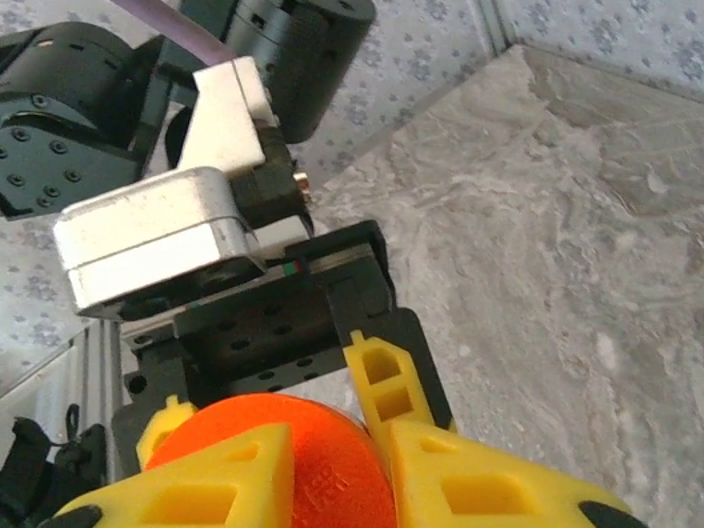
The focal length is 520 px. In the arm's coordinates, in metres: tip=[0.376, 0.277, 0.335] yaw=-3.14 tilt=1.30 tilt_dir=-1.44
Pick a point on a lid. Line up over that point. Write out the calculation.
Lid: pixel (326, 486)
Going straight down, the gripper lands at: (339, 448)
Error right in the image ≈ -0.004 m
Error up in the image ≈ -0.005 m
Image right, in the arm's axes = (cos(yaw), sin(yaw)) = (cos(-3.14), sin(-3.14)) = (-1.000, -0.002)
Image up, in the arm's axes = (-sin(yaw), cos(yaw)) = (0.002, -1.000)
Move = error right * image right + error up * image up = -0.004 * (-1.000, -0.002) + (-0.005) * (0.002, -1.000) = (0.004, 0.005) m
Target = tip + move = (0.376, 0.277) + (0.004, 0.005) = (0.380, 0.282) m
Length of the move = sqrt(0.004^2 + 0.005^2) = 0.006 m
Already lined up (within 0.02 m)? 0.006 < 0.02, so yes
